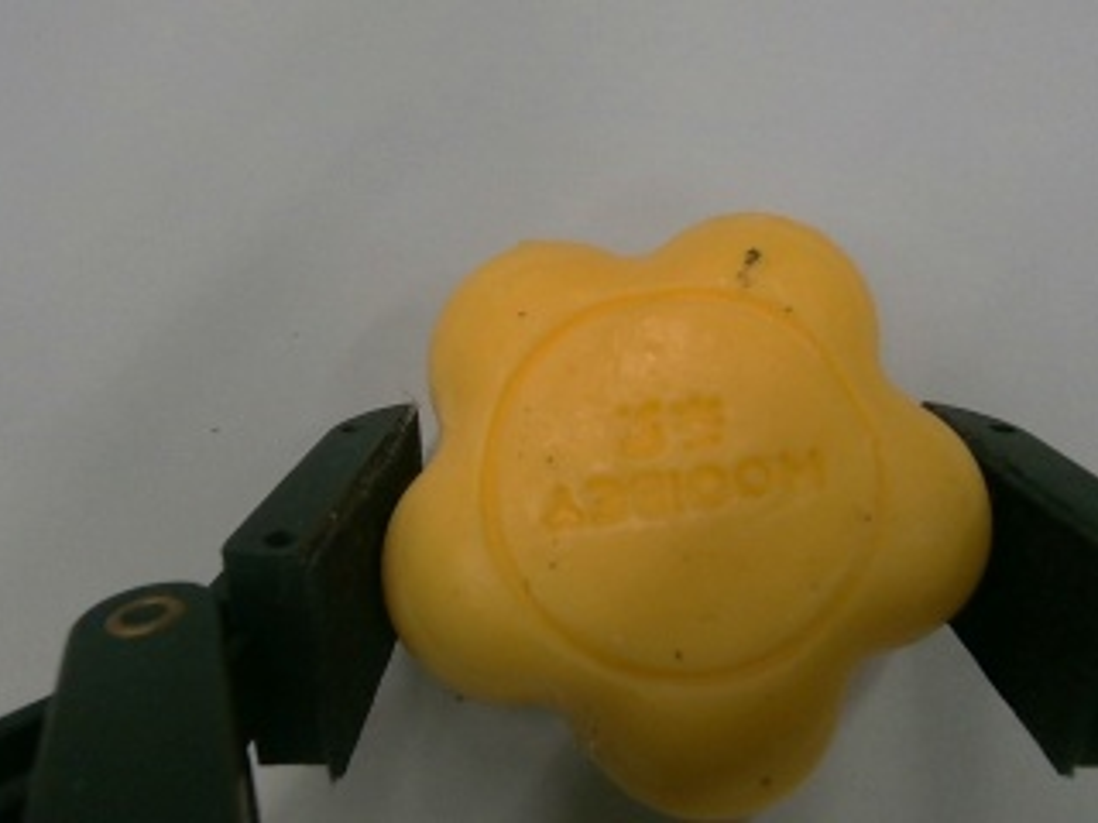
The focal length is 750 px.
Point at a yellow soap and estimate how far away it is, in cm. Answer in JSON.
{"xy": [691, 522], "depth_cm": 6.3}
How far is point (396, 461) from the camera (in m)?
0.08
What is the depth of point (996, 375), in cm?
11.0
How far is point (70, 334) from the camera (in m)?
0.12
